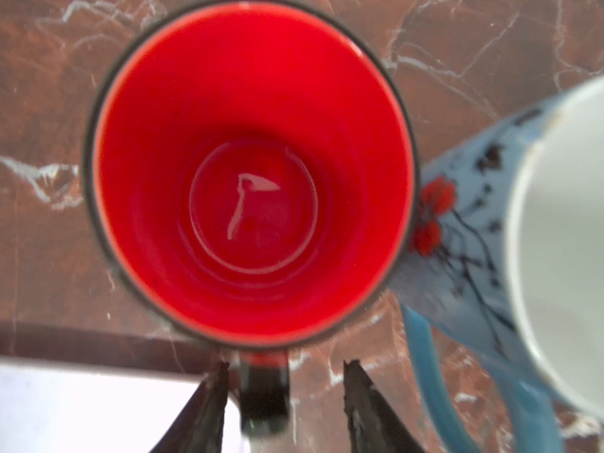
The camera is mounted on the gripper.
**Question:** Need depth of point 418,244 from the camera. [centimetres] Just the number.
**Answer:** 9.1

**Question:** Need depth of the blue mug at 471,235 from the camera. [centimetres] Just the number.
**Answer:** 6.9

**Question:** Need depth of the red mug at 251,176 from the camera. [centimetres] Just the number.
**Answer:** 14.2

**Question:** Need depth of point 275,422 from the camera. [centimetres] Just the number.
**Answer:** 7.6

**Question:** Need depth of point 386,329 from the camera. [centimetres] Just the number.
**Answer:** 16.7

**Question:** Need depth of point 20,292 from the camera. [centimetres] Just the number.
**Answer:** 12.1

